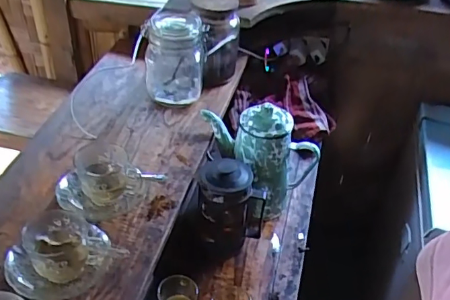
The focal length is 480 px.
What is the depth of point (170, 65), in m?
0.91
